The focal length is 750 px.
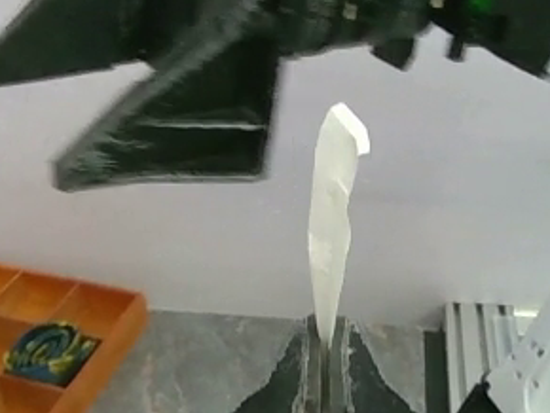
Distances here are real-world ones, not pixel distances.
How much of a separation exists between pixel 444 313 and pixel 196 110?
749 mm

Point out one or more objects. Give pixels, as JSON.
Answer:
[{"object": "straw", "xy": [334, 192]}]

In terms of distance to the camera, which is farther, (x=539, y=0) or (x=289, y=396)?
(x=539, y=0)

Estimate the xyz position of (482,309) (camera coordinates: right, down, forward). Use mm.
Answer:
(274, 136, 957)

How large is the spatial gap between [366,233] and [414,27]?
0.58 m

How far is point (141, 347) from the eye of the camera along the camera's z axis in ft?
3.04

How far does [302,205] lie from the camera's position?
921mm

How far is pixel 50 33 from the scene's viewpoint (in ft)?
1.13

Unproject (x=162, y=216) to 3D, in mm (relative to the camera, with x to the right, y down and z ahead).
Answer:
(-142, 14, 961)

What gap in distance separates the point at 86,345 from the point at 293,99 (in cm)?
36.5

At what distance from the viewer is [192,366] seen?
2.934 feet

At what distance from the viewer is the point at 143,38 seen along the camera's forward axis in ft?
1.22

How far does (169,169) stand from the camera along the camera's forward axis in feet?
0.97

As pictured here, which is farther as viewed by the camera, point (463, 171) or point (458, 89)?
point (463, 171)

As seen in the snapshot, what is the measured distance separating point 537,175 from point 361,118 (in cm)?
21.8

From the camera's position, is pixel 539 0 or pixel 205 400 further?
pixel 205 400

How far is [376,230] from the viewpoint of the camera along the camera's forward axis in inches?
36.31

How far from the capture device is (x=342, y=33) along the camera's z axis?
0.34 metres
